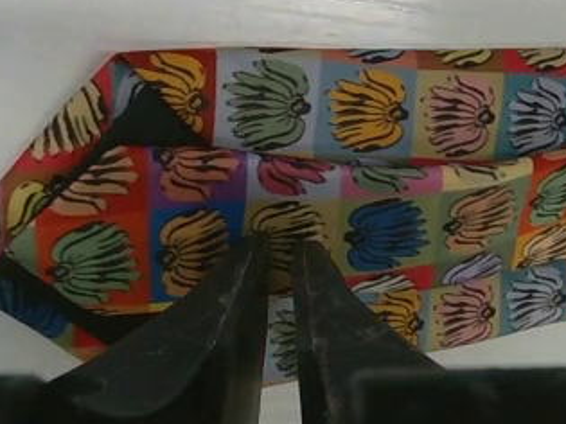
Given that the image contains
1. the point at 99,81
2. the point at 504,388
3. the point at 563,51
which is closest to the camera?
the point at 504,388

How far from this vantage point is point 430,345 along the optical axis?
0.09 m

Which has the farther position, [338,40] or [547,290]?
[547,290]

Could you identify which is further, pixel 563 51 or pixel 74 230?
pixel 563 51

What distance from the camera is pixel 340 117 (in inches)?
5.88

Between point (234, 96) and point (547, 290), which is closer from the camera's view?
point (234, 96)

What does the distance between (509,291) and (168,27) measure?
0.10 m

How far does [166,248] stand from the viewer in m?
0.14

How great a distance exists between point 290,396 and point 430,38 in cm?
9.1

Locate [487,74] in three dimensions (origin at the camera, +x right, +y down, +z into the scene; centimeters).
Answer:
(4.7, -3.1, 15.7)

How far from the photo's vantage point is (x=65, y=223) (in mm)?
137

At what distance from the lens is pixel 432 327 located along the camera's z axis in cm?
17.2

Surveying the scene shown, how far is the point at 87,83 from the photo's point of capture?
13.5 cm

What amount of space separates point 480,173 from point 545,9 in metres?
0.04

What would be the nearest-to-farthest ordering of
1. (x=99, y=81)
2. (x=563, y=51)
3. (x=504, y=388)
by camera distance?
(x=504, y=388) < (x=99, y=81) < (x=563, y=51)

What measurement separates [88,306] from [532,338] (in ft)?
0.38

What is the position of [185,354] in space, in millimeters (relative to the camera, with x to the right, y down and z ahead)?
(-12, 17, 87)

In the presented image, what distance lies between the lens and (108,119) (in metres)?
0.14

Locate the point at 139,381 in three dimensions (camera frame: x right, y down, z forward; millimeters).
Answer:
(-16, 18, 78)

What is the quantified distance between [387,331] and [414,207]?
6.5 centimetres

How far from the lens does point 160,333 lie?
95mm

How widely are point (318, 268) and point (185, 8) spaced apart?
0.06m

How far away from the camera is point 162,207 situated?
0.14 meters
